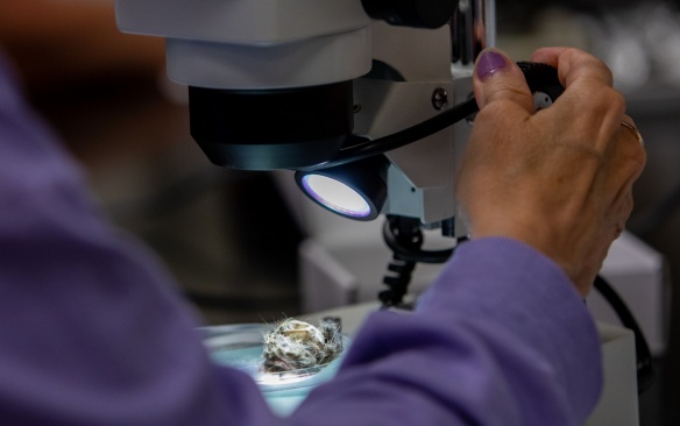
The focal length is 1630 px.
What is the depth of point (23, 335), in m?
0.583
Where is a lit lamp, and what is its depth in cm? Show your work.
Location: (348, 187)
Opposite edges: (298, 185), (387, 189)
Apparent size = sqrt((387 - 298)**2 + (189 - 185)**2) = 89 px
Physical size ~ 4.9 cm
Distance from the camera = focal length * physical size / apparent size = 1630 * 4.9 / 89 = 89.7 cm
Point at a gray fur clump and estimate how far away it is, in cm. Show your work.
Location: (302, 345)
Opposite edges: (262, 355), (341, 334)
Apparent size = sqrt((341 - 262)**2 + (355 - 334)**2) = 82 px
Physical size ~ 4.4 cm
Distance from the camera = focal length * physical size / apparent size = 1630 * 4.4 / 82 = 87.5 cm
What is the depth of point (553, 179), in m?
0.765
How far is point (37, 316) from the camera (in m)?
0.585
